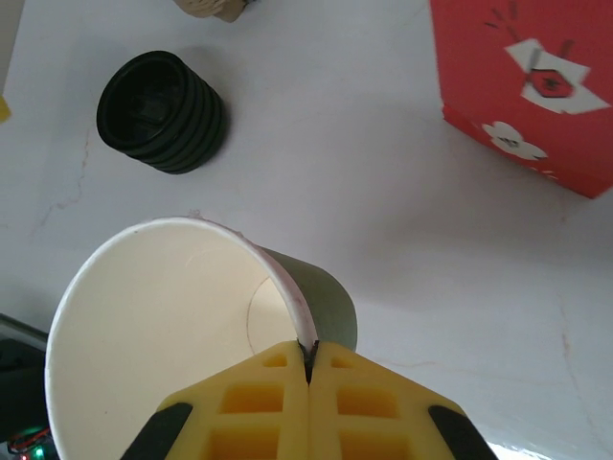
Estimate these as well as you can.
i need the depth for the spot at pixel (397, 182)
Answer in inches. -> 11.0in.
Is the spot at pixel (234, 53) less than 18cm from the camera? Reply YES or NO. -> NO.
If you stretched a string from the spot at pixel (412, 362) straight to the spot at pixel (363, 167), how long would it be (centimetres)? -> 14.7cm.
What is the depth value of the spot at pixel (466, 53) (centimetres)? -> 16.4cm.
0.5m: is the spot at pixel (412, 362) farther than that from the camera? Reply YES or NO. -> NO.
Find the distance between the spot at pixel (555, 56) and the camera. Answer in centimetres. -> 12.2cm.
